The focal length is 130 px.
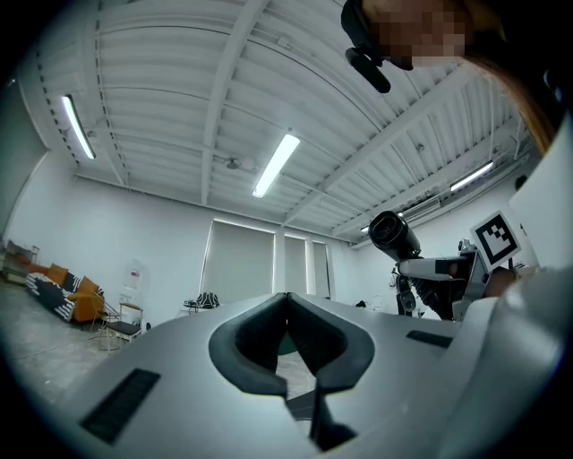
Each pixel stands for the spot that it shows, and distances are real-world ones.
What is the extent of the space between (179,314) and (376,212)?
16.945ft

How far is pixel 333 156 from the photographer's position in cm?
214.7

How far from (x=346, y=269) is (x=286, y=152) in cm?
497.5

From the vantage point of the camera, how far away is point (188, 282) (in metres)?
2.574

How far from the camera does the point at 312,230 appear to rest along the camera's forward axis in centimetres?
452.8

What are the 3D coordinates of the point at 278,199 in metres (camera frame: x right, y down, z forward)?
(-0.225, -0.722, 3.332)

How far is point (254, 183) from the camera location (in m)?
2.779

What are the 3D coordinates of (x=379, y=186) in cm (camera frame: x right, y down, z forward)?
(220.0, -99.9, 283.1)

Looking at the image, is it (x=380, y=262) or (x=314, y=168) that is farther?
(x=380, y=262)

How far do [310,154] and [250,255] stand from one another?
287.7cm

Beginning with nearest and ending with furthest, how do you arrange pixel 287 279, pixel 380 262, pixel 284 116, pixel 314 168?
1. pixel 284 116
2. pixel 314 168
3. pixel 287 279
4. pixel 380 262

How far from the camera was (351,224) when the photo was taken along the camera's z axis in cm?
427.9

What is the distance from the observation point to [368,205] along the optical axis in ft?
11.640

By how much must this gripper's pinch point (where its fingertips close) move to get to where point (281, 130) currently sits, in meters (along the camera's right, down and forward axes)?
(-0.101, -1.498, 1.632)

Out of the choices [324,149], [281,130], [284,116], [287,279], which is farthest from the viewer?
[287,279]

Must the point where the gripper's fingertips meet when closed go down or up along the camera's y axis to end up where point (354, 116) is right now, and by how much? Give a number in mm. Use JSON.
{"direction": "up", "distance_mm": 1641}

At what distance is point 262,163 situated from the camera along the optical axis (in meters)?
2.298

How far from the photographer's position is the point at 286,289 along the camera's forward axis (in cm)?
373.9

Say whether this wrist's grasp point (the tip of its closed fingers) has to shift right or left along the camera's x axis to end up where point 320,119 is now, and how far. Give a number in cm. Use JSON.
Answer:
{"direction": "right", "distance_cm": 45.8}

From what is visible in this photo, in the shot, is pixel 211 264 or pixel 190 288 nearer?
pixel 190 288

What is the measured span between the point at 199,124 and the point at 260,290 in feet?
12.370

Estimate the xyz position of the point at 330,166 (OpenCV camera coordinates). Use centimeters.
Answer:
(81.2, -117.4, 236.6)

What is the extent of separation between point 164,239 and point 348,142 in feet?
14.082

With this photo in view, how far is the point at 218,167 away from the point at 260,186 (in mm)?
989

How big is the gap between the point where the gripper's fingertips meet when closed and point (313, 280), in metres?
4.473

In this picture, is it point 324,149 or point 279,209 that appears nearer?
point 324,149

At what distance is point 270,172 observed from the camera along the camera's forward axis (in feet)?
6.340
